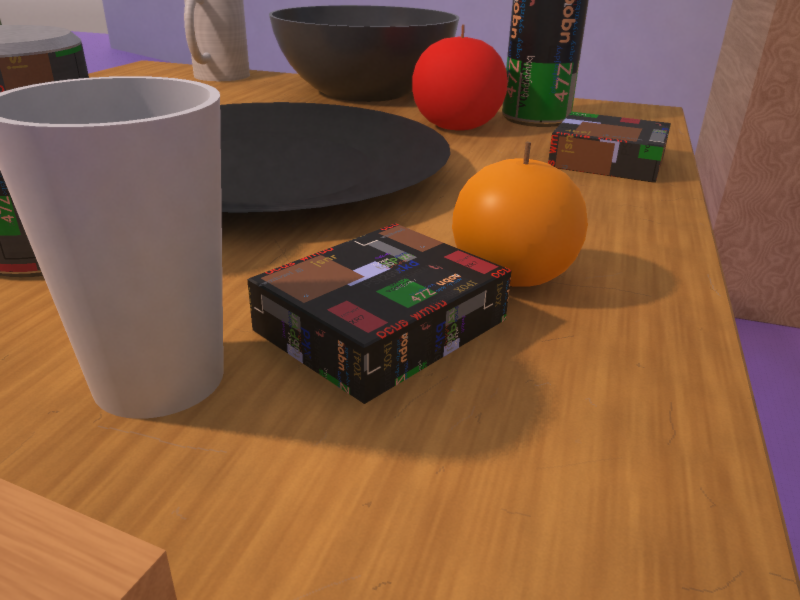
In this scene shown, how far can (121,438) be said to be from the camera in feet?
0.745

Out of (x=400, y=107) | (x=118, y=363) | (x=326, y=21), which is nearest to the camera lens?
(x=118, y=363)

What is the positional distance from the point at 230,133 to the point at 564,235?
0.343 meters

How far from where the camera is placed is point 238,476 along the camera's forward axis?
0.697 feet

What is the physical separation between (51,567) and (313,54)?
576 mm

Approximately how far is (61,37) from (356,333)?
203 mm

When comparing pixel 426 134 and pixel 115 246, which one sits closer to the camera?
pixel 115 246

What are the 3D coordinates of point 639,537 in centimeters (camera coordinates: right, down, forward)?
(7.1, 7.1, 19.4)

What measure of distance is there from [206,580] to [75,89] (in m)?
0.168

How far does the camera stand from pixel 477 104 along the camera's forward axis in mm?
551

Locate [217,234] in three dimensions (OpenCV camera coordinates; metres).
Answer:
(-0.063, -0.023, 0.225)

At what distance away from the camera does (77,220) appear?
190 millimetres

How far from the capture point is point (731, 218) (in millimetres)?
1438

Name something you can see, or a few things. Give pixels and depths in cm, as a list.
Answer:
- box (609,146): 47.7 cm
- mug (217,39): 73.6 cm

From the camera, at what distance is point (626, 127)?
0.506m

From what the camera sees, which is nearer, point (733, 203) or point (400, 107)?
point (400, 107)

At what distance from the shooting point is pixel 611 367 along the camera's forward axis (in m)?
0.271

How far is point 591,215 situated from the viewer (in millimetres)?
418
